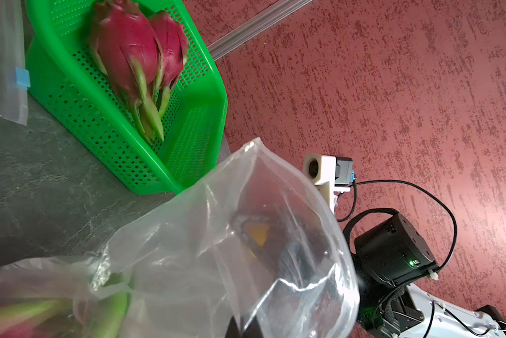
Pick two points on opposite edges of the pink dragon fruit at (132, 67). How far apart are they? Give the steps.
Physical size ≈ 8.6 cm
Opposite edges: (109, 82), (162, 50)
Size in pixels = √((162 − 109)² + (82 − 50)²) = 62 px
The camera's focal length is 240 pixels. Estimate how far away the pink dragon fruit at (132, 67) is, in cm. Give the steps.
Depth = focal length × physical size ÷ size in pixels = 240 × 8.6 ÷ 62 = 33.3 cm
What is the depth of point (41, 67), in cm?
23.2
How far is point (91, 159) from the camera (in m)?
0.31
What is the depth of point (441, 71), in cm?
62.2
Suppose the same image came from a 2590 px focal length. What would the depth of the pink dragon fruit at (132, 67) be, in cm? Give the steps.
Depth = focal length × physical size ÷ size in pixels = 2590 × 8.6 ÷ 62 = 359.3 cm
